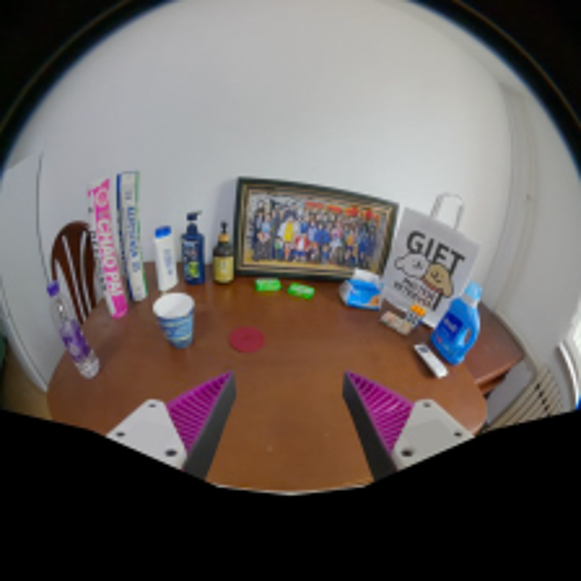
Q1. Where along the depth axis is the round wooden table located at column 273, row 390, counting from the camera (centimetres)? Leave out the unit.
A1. 42.8

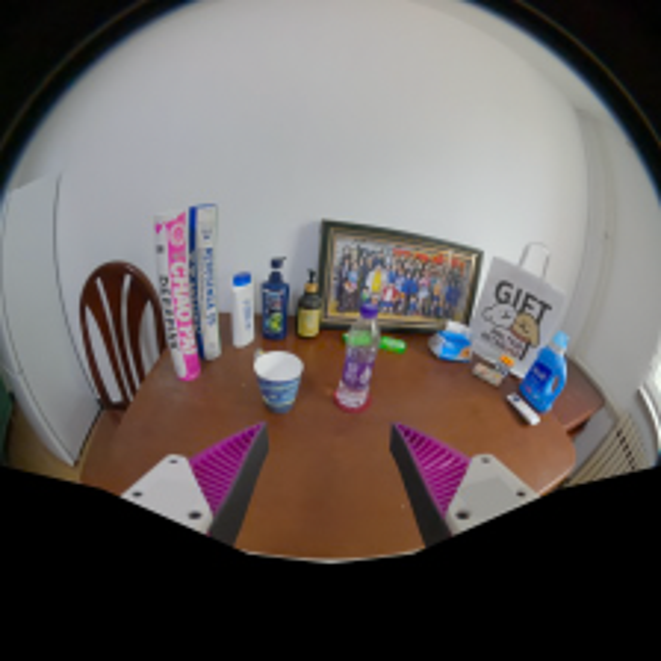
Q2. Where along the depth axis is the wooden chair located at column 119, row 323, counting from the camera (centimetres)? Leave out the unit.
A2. 66.8

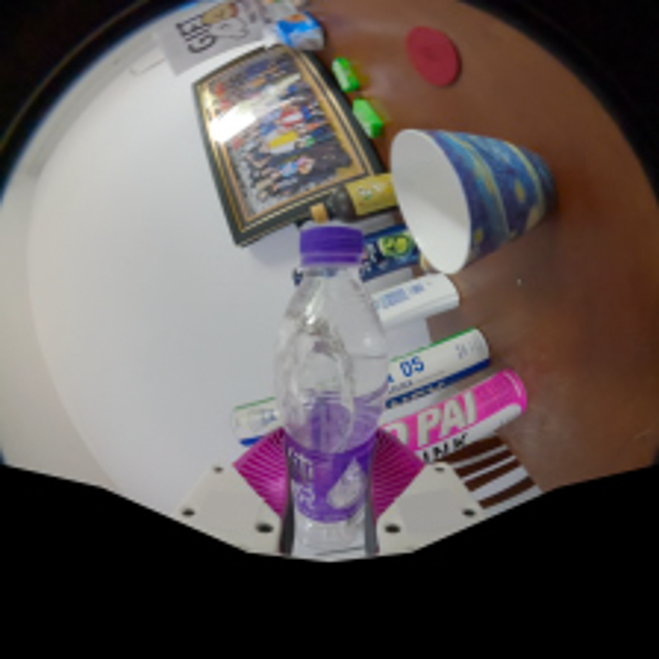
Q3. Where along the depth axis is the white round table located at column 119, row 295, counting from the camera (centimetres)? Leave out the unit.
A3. 58.1

